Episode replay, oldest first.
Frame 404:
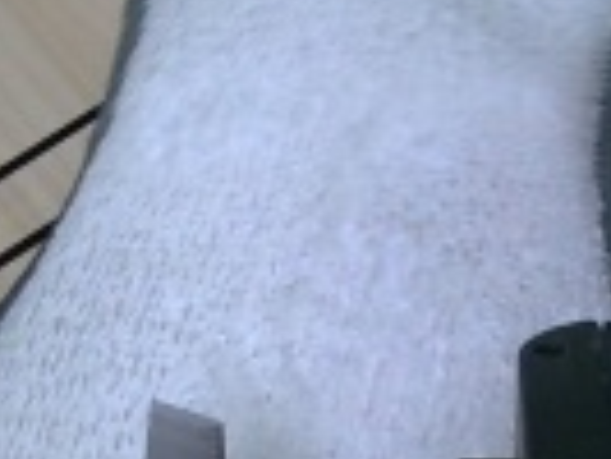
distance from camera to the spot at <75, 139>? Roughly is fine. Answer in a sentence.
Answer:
The spot at <75, 139> has a depth from the camera of 24 cm.
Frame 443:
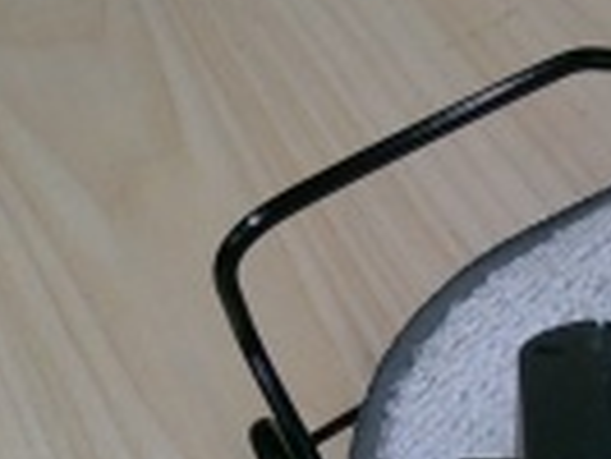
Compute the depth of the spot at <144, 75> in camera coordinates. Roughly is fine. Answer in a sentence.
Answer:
Judging by eye, the spot at <144, 75> is 24 cm from the camera.
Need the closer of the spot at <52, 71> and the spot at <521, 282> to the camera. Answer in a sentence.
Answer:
Between the spot at <52, 71> and the spot at <521, 282>, the one more in the foreground is the spot at <521, 282>.
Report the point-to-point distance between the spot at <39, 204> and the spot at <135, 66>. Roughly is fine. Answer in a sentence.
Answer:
Measured point to point, the spot at <39, 204> and the spot at <135, 66> are 4 cm apart.
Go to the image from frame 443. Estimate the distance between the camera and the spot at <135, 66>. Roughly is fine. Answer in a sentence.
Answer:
Measured from the camera, the spot at <135, 66> is 25 cm away.
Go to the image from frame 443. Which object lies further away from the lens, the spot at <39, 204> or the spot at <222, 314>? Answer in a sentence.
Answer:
Comparing the spot at <39, 204> with the spot at <222, 314>, the object at greater depth is the spot at <39, 204>.
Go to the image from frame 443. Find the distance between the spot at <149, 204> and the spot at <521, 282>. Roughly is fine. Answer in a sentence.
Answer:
The distance separating the spot at <149, 204> and the spot at <521, 282> is roughly 11 cm.
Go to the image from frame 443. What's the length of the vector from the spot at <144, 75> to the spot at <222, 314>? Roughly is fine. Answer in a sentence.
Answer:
The Euclidean distance from the spot at <144, 75> to the spot at <222, 314> measures 7 cm.
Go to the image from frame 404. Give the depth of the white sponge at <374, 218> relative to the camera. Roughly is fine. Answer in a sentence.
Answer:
The z-distance from the camera to the white sponge at <374, 218> is 13 cm.
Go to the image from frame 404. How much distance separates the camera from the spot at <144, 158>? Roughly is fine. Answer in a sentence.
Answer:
The spot at <144, 158> is at a depth of 16 cm.
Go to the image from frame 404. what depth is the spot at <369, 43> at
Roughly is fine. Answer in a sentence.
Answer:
The spot at <369, 43> sits 16 cm from the camera.
